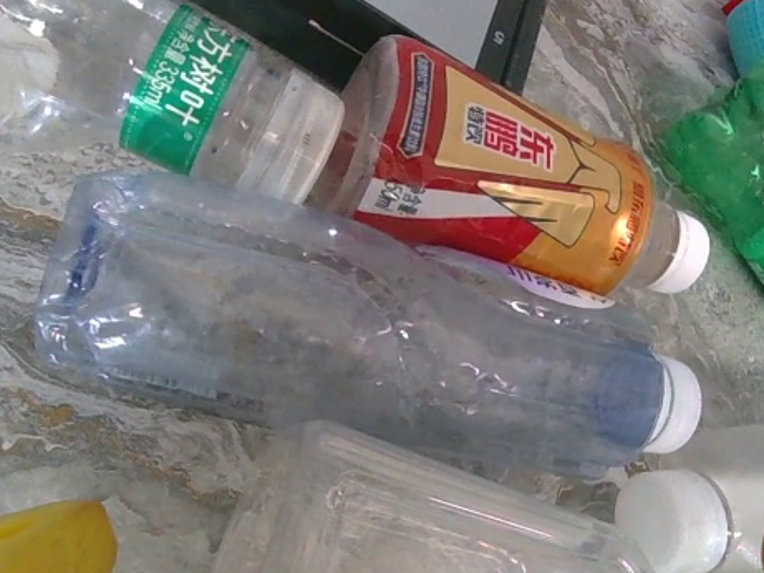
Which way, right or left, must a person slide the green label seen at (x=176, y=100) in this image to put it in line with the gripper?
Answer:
right
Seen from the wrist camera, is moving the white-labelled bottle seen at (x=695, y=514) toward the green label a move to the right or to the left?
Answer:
left
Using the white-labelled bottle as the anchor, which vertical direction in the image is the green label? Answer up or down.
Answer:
up
